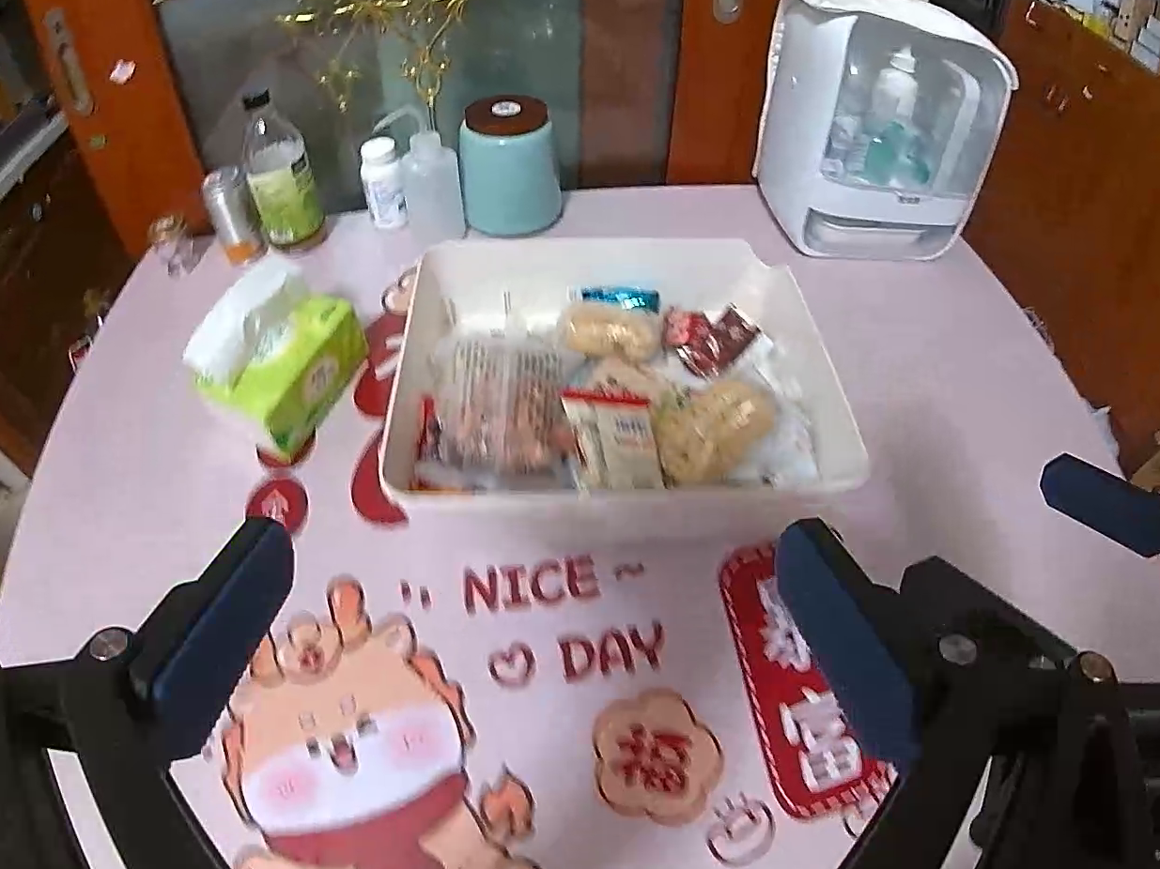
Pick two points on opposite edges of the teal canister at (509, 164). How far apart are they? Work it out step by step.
Physical size ≈ 10.0 cm
Endpoints: (461, 170), (556, 160)
Size in pixels = sqrt((556 - 461)^2 + (170 - 160)^2) = 96 px
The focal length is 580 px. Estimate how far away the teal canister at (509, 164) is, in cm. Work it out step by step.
Distance from the camera = focal length * physical size / size in pixels = 580 * 10.0 / 96 = 60.4 cm
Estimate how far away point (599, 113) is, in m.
0.68
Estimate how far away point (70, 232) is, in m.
1.25
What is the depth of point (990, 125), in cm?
44.5
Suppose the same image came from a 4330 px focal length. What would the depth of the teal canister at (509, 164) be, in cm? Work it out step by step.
Distance from the camera = focal length * physical size / size in pixels = 4330 * 10.0 / 96 = 451.0 cm
